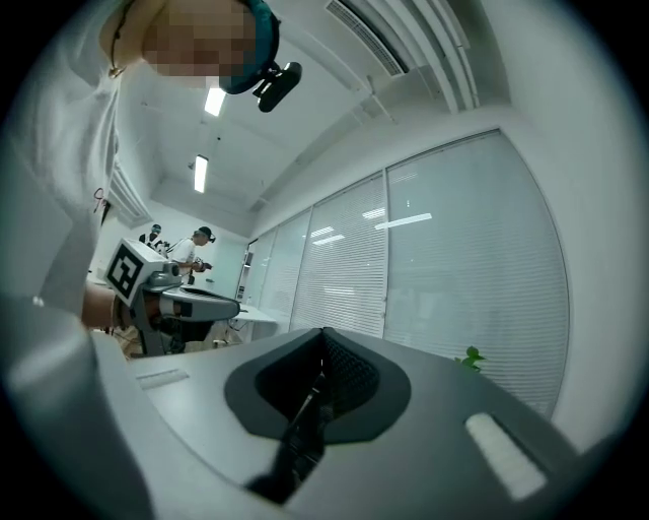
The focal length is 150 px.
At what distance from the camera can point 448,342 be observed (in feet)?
2.162

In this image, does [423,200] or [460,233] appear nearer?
[460,233]

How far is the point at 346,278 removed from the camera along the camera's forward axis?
1.385m

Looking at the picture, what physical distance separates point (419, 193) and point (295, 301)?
1753mm

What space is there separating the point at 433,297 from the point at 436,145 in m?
1.280

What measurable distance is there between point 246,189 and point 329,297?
12.801 feet

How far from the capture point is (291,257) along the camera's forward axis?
90.21 inches

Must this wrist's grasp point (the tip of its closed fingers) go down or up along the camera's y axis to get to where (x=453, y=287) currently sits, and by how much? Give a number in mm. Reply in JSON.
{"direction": "down", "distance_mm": 143}

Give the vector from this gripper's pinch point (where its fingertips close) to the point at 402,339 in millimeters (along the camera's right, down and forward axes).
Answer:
(506, 499, 754)

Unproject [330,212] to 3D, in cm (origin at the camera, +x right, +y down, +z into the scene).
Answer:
(6.4, -53.1, 191.1)

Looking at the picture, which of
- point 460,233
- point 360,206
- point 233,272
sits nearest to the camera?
point 460,233

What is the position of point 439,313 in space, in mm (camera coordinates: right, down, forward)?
(679, 348, 755)

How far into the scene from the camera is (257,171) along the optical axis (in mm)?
3143

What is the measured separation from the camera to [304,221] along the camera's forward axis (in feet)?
7.656

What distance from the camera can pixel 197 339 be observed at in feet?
0.527

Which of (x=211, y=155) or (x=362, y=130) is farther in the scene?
(x=211, y=155)

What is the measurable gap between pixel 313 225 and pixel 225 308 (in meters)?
1.980

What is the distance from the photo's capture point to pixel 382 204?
51.97 inches

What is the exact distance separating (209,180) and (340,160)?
3.773 meters

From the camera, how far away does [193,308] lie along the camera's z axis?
5.72 inches

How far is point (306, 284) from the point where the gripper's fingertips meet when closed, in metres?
1.740

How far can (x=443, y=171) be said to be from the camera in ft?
3.093

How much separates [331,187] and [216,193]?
409.0 cm

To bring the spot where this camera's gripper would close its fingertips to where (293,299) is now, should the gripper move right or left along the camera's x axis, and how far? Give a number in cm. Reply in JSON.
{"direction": "left", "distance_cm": 39.9}

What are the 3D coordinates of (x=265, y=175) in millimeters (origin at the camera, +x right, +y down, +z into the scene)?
(-1404, -1863, 3242)

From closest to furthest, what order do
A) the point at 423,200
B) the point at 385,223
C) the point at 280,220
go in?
the point at 423,200, the point at 385,223, the point at 280,220

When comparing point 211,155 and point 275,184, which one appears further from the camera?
point 275,184
